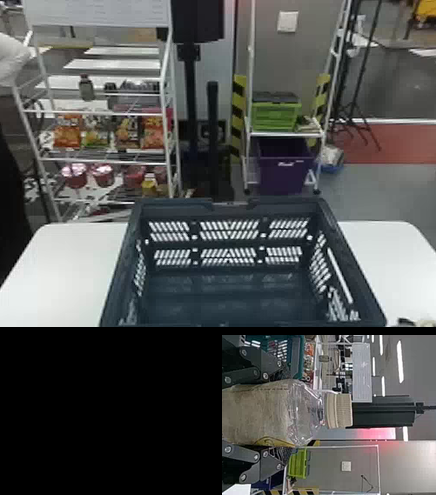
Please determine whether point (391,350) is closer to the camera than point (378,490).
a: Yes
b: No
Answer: b: No
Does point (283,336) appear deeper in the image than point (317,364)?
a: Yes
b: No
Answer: b: No
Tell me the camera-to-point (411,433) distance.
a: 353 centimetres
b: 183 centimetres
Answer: a: 353 centimetres
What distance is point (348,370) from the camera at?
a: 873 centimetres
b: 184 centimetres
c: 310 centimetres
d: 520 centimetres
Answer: a: 873 centimetres
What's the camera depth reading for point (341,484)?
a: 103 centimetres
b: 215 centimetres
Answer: b: 215 centimetres
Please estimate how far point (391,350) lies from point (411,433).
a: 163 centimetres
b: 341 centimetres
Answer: b: 341 centimetres
